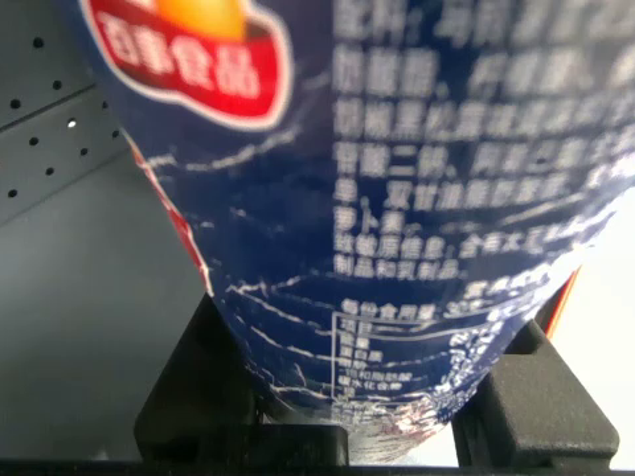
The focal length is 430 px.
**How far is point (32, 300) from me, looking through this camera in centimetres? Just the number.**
26.0

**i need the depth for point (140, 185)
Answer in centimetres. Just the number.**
30.7

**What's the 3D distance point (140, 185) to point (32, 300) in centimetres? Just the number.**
10.1

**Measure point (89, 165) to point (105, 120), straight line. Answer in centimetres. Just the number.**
3.2

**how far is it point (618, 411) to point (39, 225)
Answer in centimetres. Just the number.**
47.5

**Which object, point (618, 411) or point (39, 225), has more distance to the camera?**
point (618, 411)

